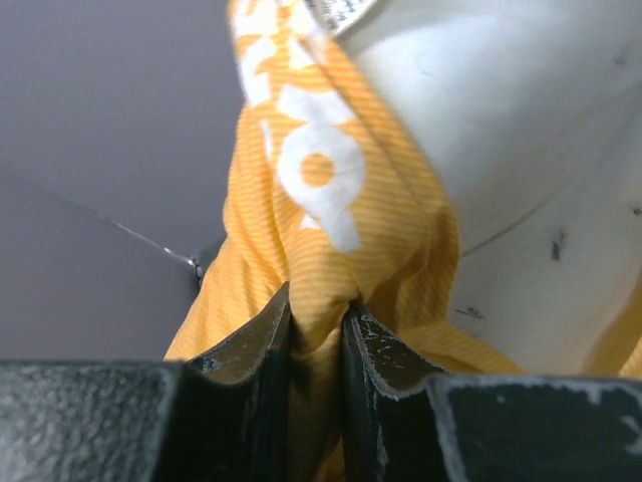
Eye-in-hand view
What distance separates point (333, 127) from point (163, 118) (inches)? approximately 19 inches
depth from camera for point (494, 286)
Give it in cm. approximately 15 centimetres
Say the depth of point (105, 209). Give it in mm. approximately 618 millimetres
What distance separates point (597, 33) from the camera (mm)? approximately 120 millimetres
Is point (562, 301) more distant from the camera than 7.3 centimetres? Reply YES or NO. YES
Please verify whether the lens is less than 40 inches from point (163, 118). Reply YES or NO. YES
